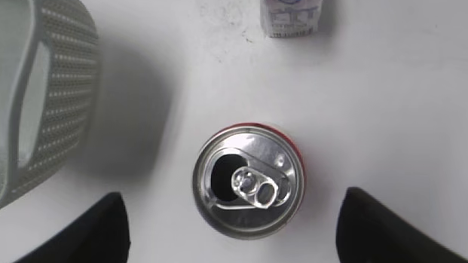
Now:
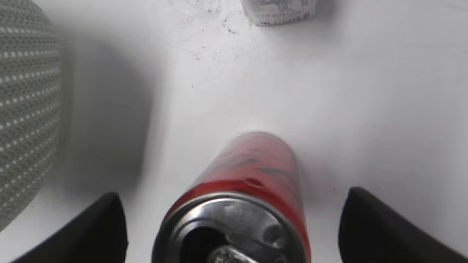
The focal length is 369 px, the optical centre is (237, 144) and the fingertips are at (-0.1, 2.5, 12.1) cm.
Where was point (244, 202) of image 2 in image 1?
[261, 136]
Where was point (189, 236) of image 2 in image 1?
[218, 161]
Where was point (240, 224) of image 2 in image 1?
[257, 151]
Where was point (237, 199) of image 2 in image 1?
[256, 134]
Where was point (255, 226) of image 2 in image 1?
[268, 154]
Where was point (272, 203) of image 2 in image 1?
[283, 138]
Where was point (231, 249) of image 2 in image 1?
[250, 169]
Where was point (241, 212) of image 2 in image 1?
[259, 143]
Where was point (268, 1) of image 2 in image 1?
[283, 11]
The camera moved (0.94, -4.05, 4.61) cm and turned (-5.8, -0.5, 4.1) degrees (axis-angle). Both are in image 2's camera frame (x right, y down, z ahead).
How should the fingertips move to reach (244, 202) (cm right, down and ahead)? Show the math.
Match in image 1: (261, 136)
Lens distortion: small
Without the rotation = (261, 136) rotated by (5.8, 0.5, -4.1) degrees = (262, 97)
Disparity in y = 97 - 202 = -105 px
Pixels from centre = 97 - 144 = -47 px
Depth = (focal length · move down - pixels from centre · move ahead) / disparity = (369 · (-4.05) - (-47) · 4.61) / (-105) = (-1494.45 - (-216.67)) / (-105) = -1277.78 / (-105) = 12.2 cm
Right of the camera = (x - centre x) · depth / focal length = (244 - 237) · 12.2 / 369 = 0.2 cm
Down from the camera = (y - centre y) · depth / focal length = (202 - 144) · 12.2 / 369 = 1.9 cm
From the fingertips = (right, down, depth) - fingertips = (0.2, 1.9, 12.2) - (-0.1, 2.5, 12.1) = (0.3, -0.6, 0.1) cm
Would the fingertips close on that exact spot? yes
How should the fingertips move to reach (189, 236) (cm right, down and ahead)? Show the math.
Match in image 1: (218, 161)
Lens distortion: small
Without the rotation = (218, 161) rotated by (5.8, 0.5, -4.1) degrees = (221, 125)
Disparity in y = 125 - 236 = -111 px
Pixels from centre = 125 - 144 = -19 px
Depth = (focal length · move down - pixels from centre · move ahead) / disparity = (369 · (-4.05) - (-19) · 4.61) / (-111) = (-1494.45 - (-87.59)) / (-111) = -1406.86 / (-111) = 12.7 cm
Right of the camera = (x - centre x) · depth / focal length = (189 - 237) · 12.7 / 369 = -1.7 cm
Down from the camera = (y - centre y) · depth / focal length = (236 - 144) · 12.7 / 369 = 3.2 cm
From the fingertips = (right, down, depth) - fingertips = (-1.7, 3.2, 12.7) - (-0.1, 2.5, 12.1) = (-1.6, 0.7, 0.6) cm
Would the fingertips close on that exact spot? yes
